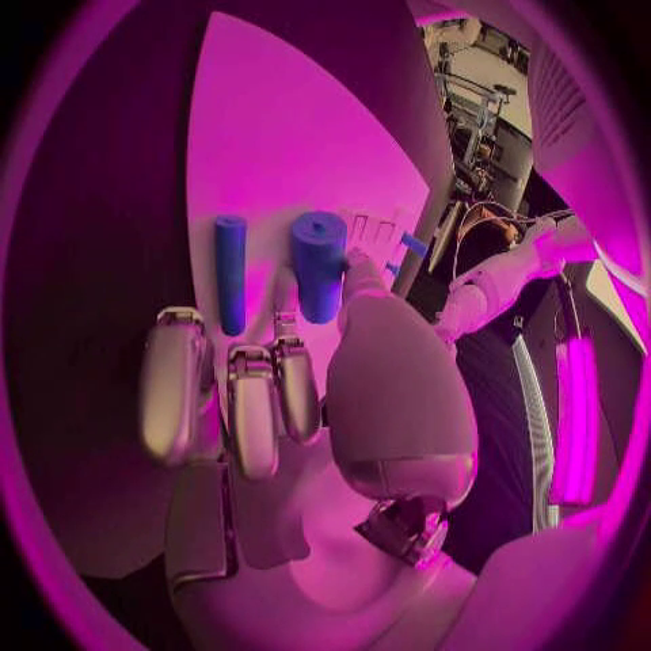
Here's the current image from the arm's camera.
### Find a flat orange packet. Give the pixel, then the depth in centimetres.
not in frame

### Please report the distance between the lens and the thinner blue cylinder. In centimetres, please. Digits only.
7.3

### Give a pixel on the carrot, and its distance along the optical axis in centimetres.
can't see any carrot

